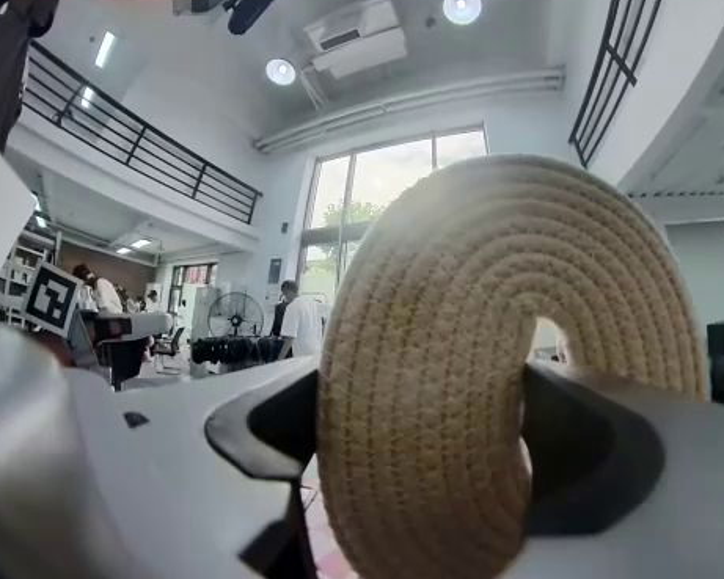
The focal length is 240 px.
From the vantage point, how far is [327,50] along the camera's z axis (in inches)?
107.22

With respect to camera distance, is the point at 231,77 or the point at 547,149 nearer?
the point at 547,149

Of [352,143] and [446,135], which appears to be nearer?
[446,135]

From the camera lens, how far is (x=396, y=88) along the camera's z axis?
3.45 meters

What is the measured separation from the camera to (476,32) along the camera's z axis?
86.17 inches

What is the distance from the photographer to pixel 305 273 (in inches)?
177.55

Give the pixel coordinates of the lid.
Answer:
[462, 369]

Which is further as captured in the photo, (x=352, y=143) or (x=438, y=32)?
(x=352, y=143)

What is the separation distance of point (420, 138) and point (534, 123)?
2019 millimetres

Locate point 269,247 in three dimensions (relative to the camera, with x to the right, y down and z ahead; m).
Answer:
(-1.848, -0.786, 4.683)

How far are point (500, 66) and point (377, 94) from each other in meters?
2.37

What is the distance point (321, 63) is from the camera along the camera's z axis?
9.678 feet

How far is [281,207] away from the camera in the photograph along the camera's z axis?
183.95 inches

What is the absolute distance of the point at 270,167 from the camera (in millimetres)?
5168

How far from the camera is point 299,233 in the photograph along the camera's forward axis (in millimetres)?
4508

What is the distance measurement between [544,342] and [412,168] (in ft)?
11.01

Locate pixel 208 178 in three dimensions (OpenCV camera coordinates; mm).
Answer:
(-3064, -1965, 4076)

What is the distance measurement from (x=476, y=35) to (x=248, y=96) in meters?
4.74
